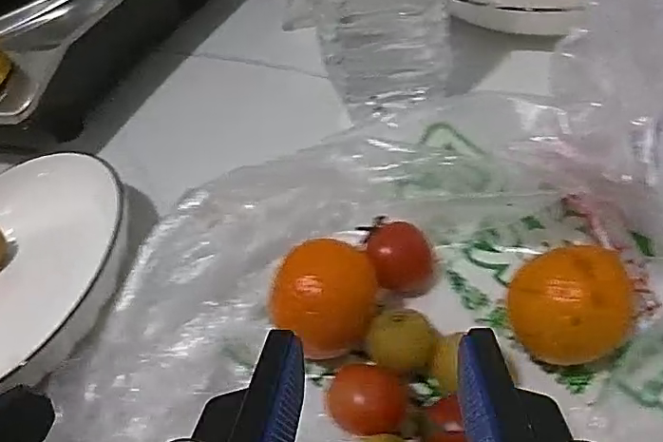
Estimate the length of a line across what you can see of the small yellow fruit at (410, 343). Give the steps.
Physical size ~ 2.4 cm
Edge pixels: (370, 327), (433, 353)
Size in the image = sqrt((433 - 370)**2 + (353 - 327)**2) = 68 px
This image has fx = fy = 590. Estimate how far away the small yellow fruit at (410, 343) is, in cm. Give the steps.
Distance from the camera = focal length * physical size / size in the image = 590 * 2.4 / 68 = 20.8 cm
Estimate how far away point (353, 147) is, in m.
0.252
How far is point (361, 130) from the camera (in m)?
0.254
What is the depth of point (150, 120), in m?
0.390
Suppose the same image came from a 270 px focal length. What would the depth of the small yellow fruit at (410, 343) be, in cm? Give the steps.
Distance from the camera = focal length * physical size / size in the image = 270 * 2.4 / 68 = 9.5 cm
